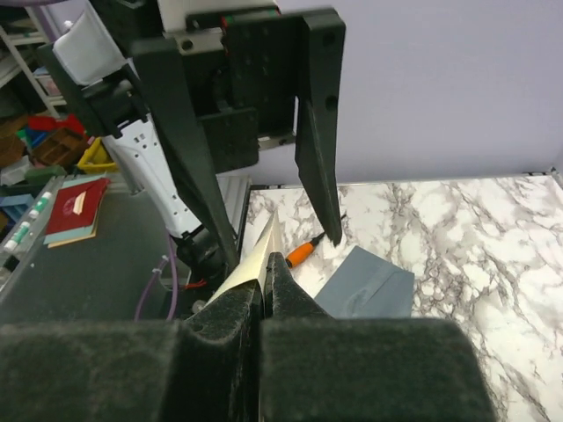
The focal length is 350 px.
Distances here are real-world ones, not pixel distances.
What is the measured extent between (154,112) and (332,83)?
9.4cm

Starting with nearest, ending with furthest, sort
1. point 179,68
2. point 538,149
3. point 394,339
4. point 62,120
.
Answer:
point 394,339 < point 179,68 < point 538,149 < point 62,120

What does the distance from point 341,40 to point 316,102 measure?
0.033 meters

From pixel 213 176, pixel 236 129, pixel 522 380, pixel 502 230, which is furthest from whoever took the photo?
pixel 502 230

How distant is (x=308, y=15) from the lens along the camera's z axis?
0.568 ft

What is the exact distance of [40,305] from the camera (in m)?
0.698

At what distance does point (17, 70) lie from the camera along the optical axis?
2.224 metres

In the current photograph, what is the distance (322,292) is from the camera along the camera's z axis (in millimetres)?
649

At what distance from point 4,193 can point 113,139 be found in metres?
1.824

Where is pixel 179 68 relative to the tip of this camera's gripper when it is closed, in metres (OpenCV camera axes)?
(-0.043, -0.087, 0.011)

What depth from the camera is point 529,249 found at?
2.167 feet

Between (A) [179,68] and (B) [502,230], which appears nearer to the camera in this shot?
(A) [179,68]

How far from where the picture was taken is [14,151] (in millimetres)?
2190

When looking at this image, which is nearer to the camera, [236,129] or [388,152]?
[236,129]

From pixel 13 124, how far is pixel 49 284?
2351 mm

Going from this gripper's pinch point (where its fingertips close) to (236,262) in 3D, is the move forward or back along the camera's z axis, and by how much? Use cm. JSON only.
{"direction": "forward", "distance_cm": 3.8}

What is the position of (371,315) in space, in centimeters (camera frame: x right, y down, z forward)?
(15.3, 17.8, 60.4)

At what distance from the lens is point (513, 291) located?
0.606m

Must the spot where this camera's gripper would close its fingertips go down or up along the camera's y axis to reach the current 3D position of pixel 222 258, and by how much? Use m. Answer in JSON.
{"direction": "down", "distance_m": 0.067}

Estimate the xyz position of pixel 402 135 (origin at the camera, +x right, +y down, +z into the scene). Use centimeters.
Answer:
(27.2, -17.9, 79.0)

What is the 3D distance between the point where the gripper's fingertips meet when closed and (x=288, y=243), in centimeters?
59.1

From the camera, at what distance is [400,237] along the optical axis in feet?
2.347

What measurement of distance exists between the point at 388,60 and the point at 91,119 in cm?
53.5

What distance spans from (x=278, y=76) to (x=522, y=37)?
0.667 metres

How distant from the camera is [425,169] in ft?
2.802

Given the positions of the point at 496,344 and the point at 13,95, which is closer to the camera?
the point at 496,344

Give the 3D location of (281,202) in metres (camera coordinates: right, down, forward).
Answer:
(-0.006, -0.026, 0.827)
